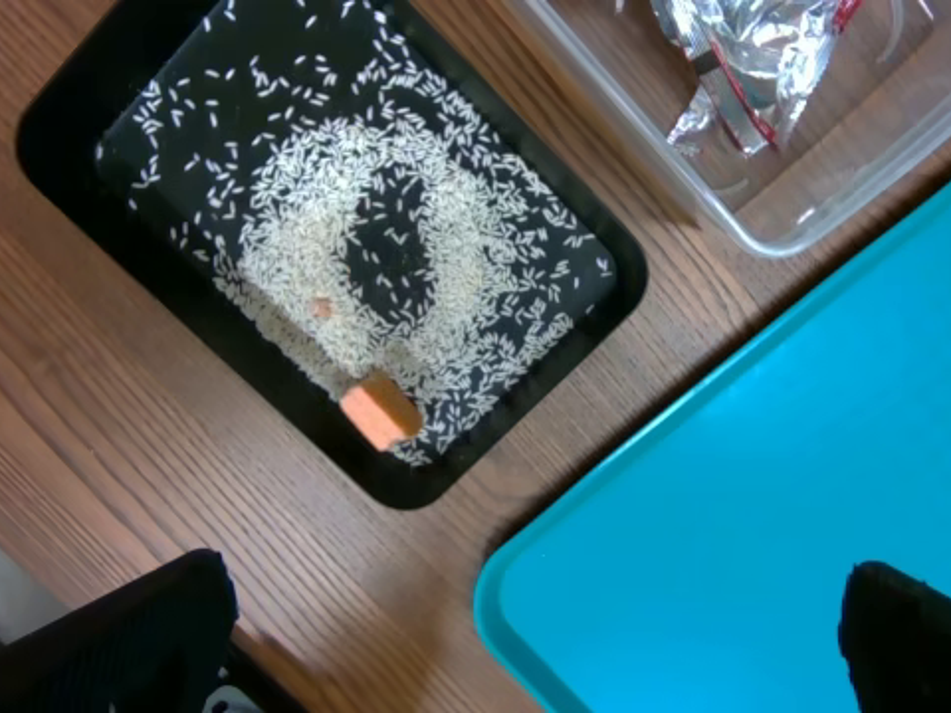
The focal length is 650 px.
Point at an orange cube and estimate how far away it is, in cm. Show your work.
Pixel: (381, 412)
Edge pixels: (357, 385), (407, 441)
Apparent size = √((407 − 357)² + (441 − 385)²) = 75 px
Real size ≈ 3.8 cm
Distance from the camera = focal length × real size / apparent size = 650 × 3.8 / 75 = 32.9 cm
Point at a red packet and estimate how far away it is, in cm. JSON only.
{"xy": [749, 121], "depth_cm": 32.0}
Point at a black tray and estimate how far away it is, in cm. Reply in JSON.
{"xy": [62, 119], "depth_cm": 31.1}
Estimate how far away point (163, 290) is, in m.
0.325
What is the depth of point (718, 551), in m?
0.379
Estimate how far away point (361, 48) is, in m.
0.329
